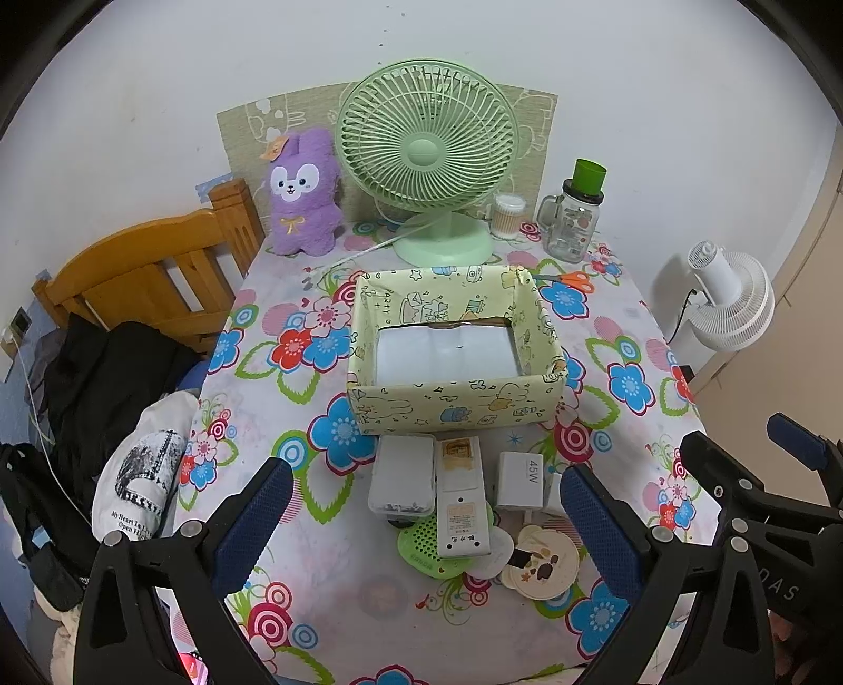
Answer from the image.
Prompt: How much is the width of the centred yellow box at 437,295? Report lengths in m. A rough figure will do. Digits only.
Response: 0.20

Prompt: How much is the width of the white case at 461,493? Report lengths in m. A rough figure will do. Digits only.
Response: 0.04

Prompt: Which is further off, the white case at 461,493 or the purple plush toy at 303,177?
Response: purple plush toy

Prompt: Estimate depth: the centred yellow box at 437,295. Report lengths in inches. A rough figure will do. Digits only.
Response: 15

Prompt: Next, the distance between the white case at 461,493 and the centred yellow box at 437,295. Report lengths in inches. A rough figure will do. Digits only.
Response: 9

